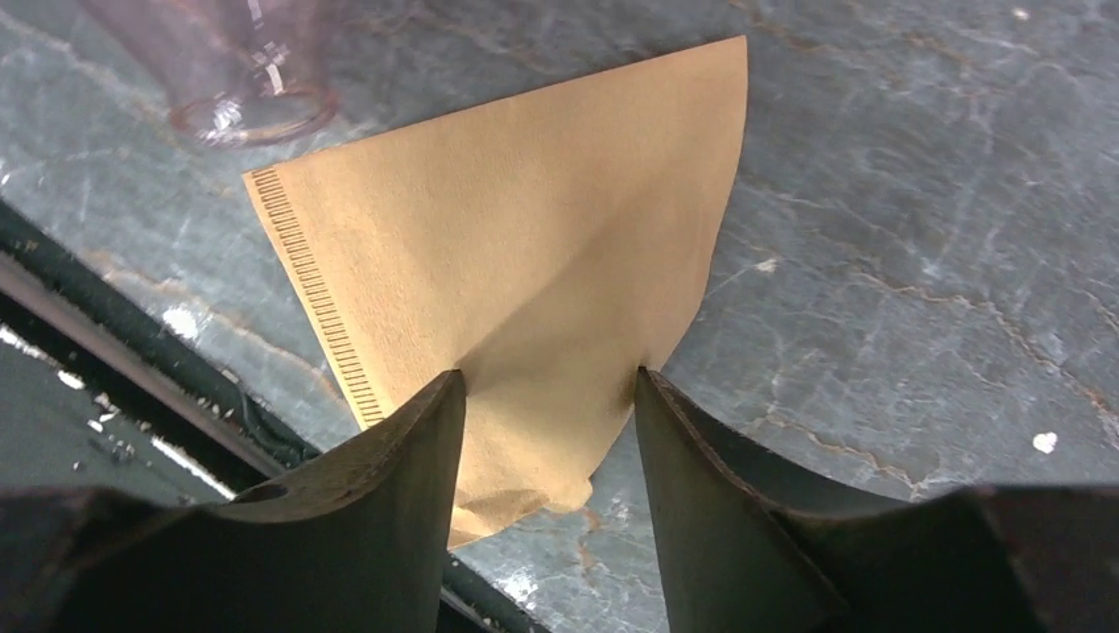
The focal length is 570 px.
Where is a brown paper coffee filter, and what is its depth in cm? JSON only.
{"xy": [491, 236], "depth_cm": 13.5}
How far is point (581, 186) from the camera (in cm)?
13.1
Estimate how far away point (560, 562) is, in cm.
17.3
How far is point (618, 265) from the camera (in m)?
0.138
